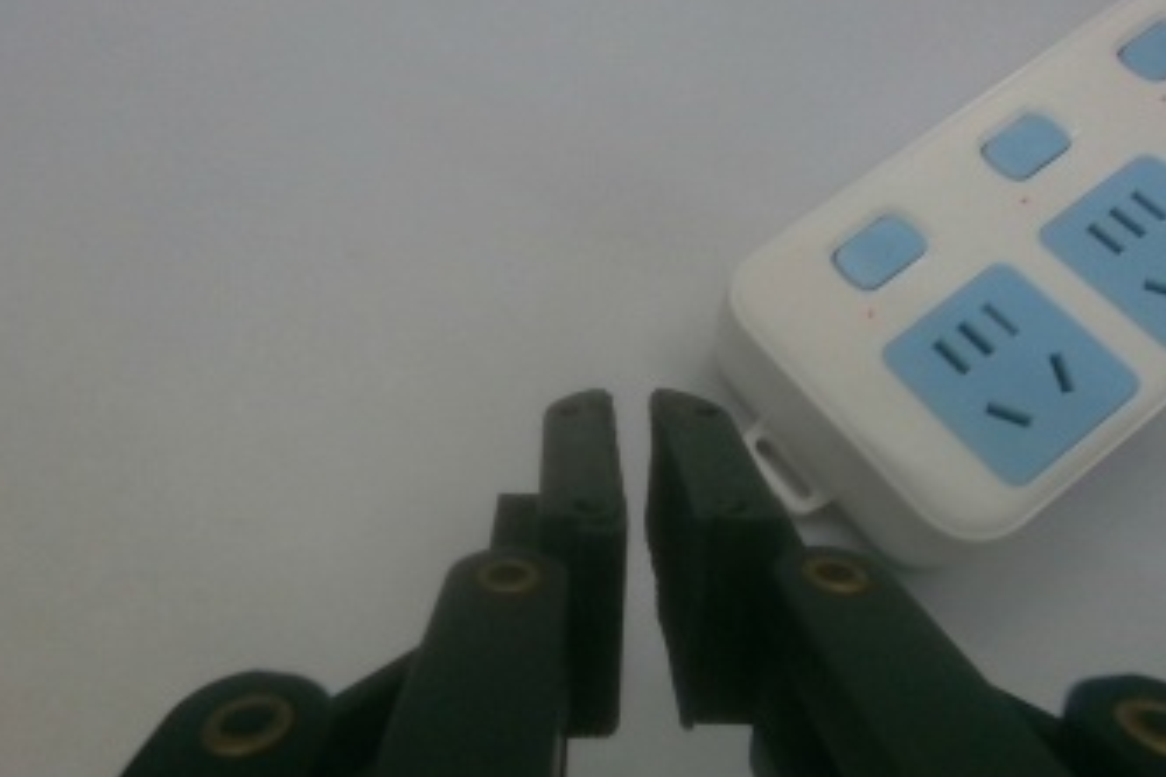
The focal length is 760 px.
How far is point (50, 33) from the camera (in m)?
0.229
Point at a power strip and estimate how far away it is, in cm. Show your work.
Position in the image: (1027, 316)
Edge pixels: (956, 113), (1157, 407)
Size in pixels = √((1157 − 956)² + (407 − 113)²) = 356 px
Physical size ≈ 7.2 cm
Depth = focal length × physical size ÷ size in pixels = 760 × 7.2 ÷ 356 = 15.4 cm
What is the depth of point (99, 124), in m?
0.215
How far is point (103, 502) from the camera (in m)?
0.174
